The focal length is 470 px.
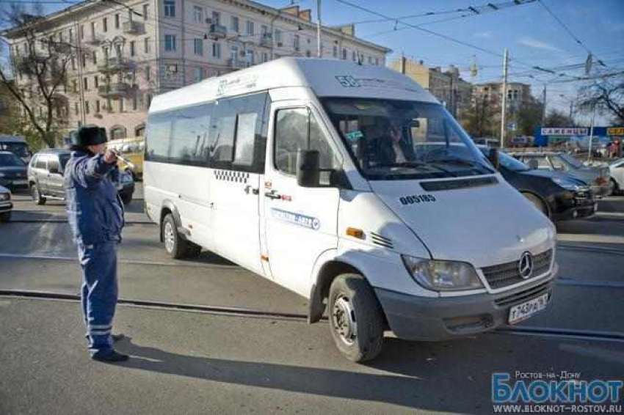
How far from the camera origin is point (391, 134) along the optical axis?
173 inches

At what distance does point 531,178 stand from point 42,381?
31.6 feet

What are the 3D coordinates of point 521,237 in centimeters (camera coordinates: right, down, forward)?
(170, 24, 379)

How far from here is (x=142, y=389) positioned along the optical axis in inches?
146

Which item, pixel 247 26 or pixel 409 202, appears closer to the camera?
pixel 409 202

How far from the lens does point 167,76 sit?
4984 cm

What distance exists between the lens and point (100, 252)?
4074mm

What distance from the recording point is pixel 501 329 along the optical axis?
4.77 metres

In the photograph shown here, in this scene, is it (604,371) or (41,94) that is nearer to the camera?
(604,371)

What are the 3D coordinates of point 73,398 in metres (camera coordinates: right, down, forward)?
(-1.81, 1.45, 3.56)

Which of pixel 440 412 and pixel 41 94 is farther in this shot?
pixel 41 94

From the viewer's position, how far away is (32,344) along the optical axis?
452 cm

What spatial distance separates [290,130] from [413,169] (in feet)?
4.26

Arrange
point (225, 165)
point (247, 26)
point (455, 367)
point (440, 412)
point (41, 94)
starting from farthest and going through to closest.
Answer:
point (247, 26) → point (41, 94) → point (225, 165) → point (455, 367) → point (440, 412)

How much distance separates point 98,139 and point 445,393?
11.6ft

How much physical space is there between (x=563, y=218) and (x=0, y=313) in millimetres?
9945

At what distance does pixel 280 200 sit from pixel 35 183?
14577 mm

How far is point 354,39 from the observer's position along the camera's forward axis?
64125 millimetres

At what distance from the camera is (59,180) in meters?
14.9

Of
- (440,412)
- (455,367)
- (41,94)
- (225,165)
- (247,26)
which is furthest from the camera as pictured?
(247,26)

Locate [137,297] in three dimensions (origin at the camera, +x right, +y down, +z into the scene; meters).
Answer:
(-2.21, 1.14, 5.93)

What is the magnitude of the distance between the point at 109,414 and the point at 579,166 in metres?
13.0

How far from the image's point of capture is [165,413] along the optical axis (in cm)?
336
